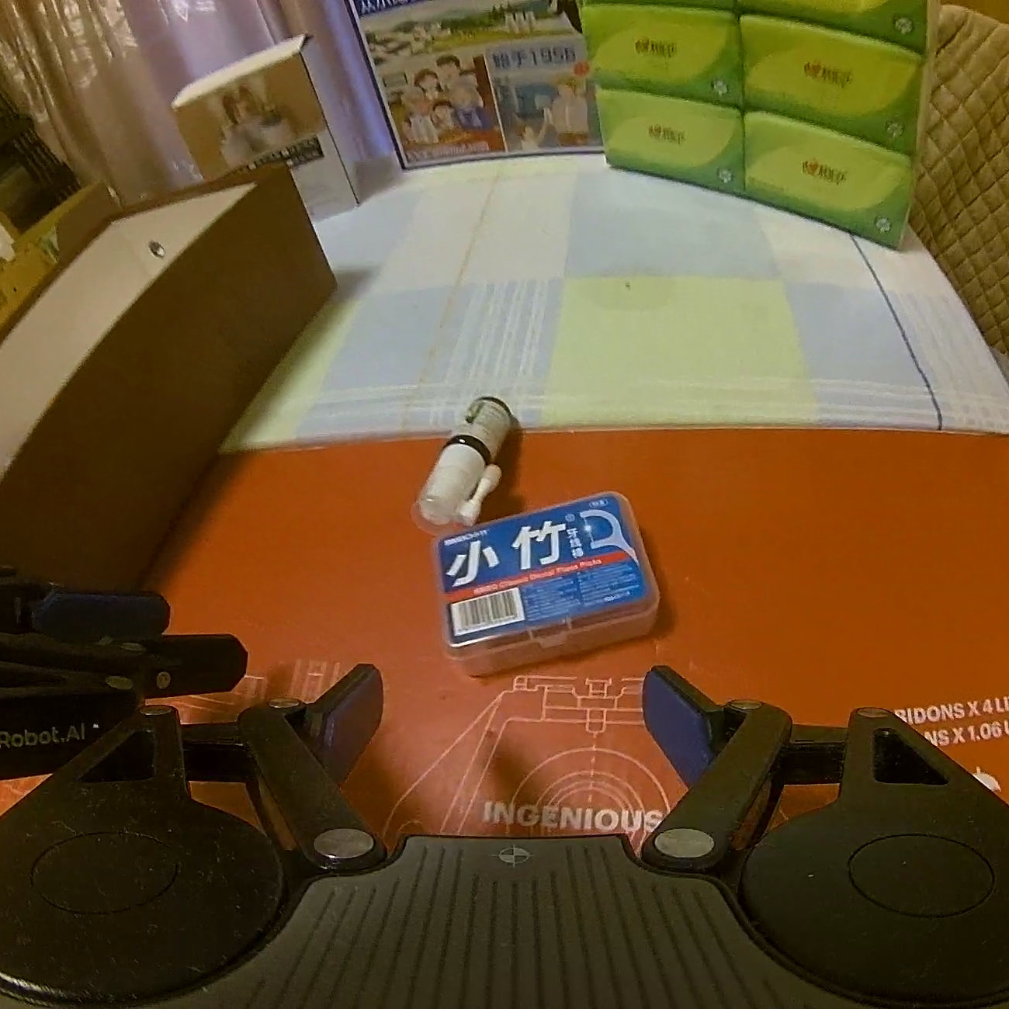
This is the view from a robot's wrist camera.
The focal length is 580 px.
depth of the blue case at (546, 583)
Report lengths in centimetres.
Estimated at 21.8 cm.
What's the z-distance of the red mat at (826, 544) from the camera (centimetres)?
23.5 cm from the camera.
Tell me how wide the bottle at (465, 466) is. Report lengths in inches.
I'd estimate 1.1 in.
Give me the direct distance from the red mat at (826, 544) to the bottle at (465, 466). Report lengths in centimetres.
Roughly 16.5 cm in a straight line.
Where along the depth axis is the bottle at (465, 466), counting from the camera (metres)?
Close to 0.250 m.
